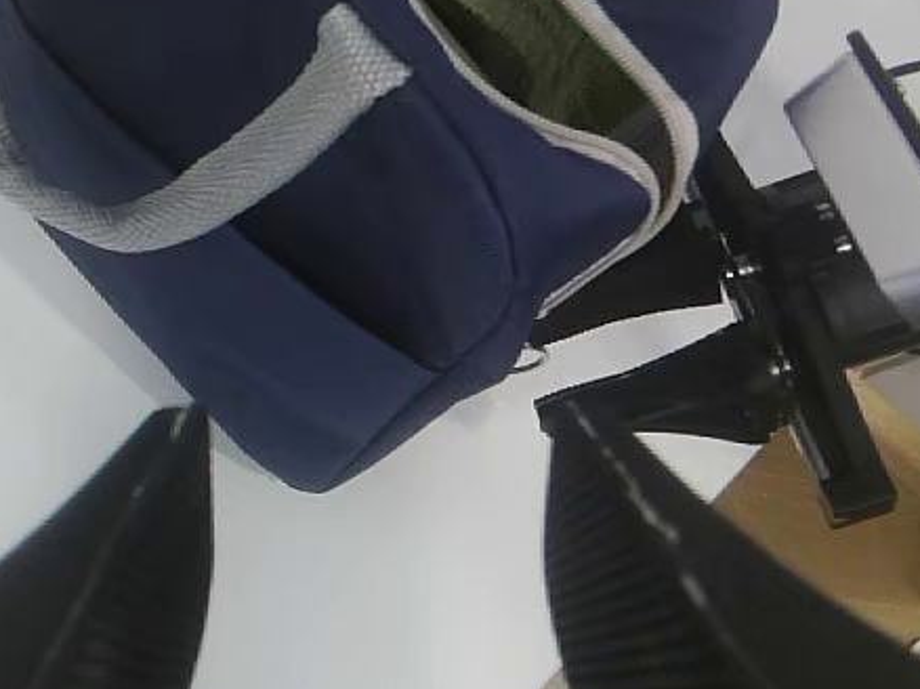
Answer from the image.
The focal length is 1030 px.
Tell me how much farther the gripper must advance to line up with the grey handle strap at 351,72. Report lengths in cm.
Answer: 8.7 cm
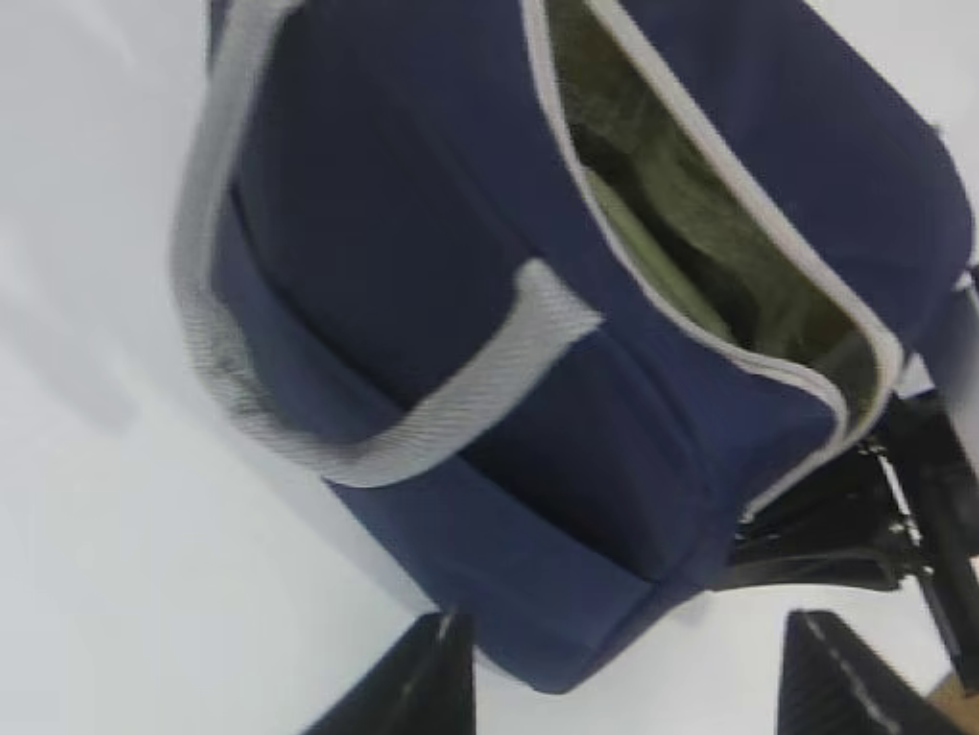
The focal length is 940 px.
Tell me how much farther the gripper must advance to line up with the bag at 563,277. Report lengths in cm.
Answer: 9.8 cm
